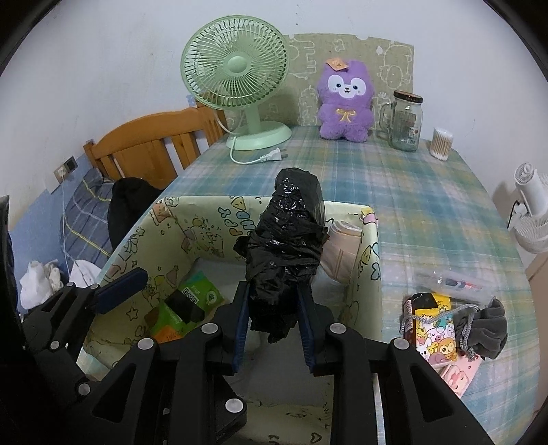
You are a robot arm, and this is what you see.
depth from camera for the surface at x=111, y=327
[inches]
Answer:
Depth: 4.8 inches.
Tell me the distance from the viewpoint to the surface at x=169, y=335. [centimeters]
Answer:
About 13.4 centimeters.
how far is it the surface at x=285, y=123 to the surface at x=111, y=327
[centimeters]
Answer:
roughly 62.3 centimeters
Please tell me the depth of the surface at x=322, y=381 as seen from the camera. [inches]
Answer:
Its depth is about 5.5 inches.
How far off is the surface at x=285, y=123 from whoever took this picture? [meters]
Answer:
0.562 meters.
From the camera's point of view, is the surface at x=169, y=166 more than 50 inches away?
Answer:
Nope
